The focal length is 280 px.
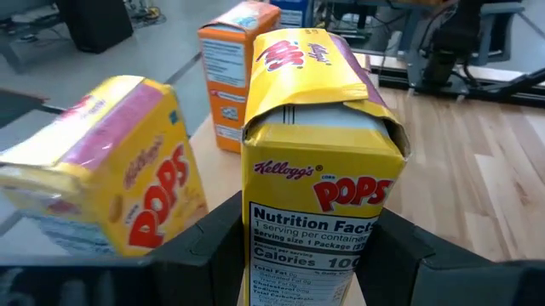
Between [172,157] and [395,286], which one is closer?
[395,286]

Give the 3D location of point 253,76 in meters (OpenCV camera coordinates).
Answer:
(-0.006, -0.023, 0.080)

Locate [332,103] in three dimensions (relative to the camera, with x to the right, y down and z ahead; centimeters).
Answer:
(1.4, -1.2, 6.5)

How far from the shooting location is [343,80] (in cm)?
6.6

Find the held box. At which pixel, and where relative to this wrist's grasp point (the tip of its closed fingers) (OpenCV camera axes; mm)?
[319,170], offset (0, -16, -46)

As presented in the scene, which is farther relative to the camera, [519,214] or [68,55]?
[68,55]

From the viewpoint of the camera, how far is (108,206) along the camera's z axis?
110mm

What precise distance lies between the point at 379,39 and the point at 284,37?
2.990 m

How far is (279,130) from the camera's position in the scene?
62 mm

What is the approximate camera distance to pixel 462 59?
600mm

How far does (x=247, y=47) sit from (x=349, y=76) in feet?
0.493

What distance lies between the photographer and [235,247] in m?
0.080

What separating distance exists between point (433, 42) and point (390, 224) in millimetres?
644

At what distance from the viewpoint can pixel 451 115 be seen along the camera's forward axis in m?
0.589

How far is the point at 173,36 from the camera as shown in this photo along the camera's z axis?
330.9 centimetres

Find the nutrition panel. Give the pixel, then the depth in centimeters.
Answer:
(259, 254), 8.3 centimeters

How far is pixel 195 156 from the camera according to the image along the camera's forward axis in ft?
0.909

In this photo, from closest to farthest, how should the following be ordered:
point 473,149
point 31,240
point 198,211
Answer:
point 198,211
point 473,149
point 31,240
